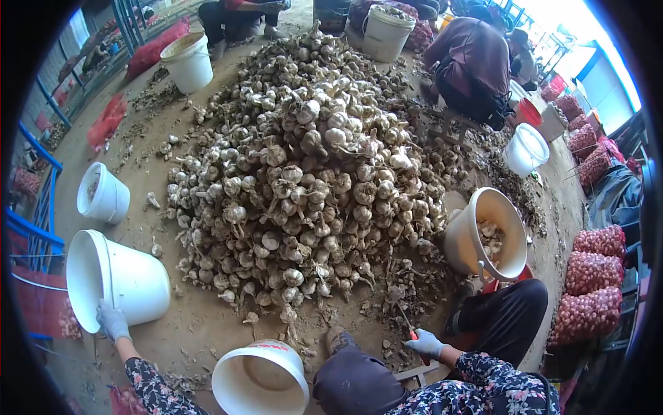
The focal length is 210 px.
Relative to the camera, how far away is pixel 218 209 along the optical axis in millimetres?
577

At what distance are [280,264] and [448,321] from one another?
0.647m

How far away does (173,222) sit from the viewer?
0.706m

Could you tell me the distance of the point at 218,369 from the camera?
37.9 cm

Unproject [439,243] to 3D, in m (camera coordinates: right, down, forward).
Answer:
(0.423, 0.112, 0.756)

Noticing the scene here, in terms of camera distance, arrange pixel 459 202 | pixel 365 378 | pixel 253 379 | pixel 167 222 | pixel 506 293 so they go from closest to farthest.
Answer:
pixel 365 378 → pixel 506 293 → pixel 253 379 → pixel 167 222 → pixel 459 202

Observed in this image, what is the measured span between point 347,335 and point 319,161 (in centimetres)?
53.3

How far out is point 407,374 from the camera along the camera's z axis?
57.6cm

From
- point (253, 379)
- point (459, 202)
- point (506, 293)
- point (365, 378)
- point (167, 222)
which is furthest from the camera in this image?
point (459, 202)

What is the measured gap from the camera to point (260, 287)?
2.170 ft

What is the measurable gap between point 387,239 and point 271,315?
1.515ft

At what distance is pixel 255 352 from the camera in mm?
403

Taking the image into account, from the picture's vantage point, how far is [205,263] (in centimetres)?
60.1

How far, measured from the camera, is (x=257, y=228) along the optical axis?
59.5 centimetres

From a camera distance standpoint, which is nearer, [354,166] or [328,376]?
[328,376]

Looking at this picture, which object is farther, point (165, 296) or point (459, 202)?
point (459, 202)

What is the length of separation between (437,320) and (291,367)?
565 millimetres

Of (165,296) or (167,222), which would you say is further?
(167,222)

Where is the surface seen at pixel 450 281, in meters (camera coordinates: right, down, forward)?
(0.467, 0.263, 0.720)

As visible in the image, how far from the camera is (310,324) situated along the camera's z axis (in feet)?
2.091

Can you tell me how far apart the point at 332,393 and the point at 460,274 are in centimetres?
73.4

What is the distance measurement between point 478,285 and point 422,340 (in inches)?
18.04

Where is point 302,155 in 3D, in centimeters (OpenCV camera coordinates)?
(-7.7, -15.3, 53.0)
